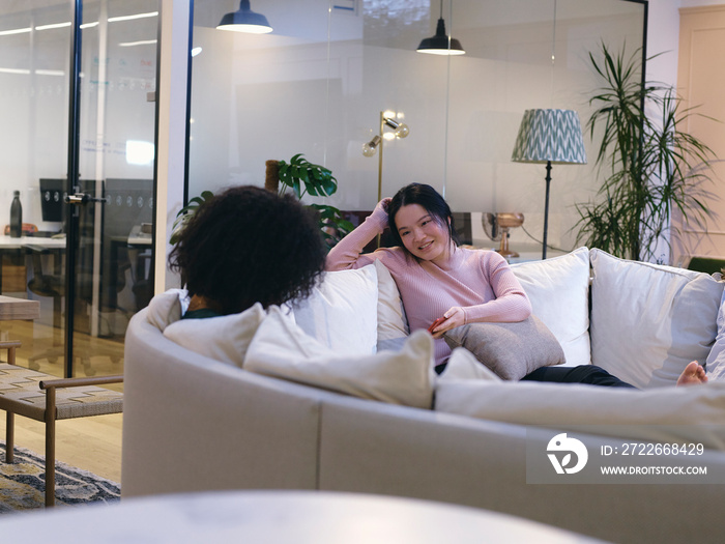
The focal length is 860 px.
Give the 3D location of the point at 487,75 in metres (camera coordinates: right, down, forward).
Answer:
(0.75, -1.19, 5.19)

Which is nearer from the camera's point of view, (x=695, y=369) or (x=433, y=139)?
(x=695, y=369)

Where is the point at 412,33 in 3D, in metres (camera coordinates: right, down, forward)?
(0.28, -1.35, 4.86)

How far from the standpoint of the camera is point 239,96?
4.37 metres

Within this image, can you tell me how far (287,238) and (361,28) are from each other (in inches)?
120

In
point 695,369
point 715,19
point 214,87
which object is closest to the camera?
point 695,369

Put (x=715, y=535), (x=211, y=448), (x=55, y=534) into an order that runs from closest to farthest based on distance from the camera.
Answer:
(x=55, y=534)
(x=715, y=535)
(x=211, y=448)

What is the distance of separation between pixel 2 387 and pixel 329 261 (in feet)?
3.88

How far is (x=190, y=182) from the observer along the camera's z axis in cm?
430

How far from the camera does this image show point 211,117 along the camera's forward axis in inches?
170

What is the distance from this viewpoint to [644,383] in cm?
309

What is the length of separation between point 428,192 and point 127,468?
1.43m

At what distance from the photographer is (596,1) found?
575 cm

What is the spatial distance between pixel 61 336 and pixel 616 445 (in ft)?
14.0

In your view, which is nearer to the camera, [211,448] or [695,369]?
[211,448]

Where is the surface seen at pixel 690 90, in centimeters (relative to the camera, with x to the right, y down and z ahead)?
(236, -131, 620)

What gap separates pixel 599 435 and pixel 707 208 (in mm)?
5365

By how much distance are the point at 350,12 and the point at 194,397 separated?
349 centimetres

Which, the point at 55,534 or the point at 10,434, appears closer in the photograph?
the point at 55,534

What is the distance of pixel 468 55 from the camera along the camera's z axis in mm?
5098

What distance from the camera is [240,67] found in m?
4.36

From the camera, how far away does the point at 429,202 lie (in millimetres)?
2816

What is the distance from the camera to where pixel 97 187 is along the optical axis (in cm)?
479
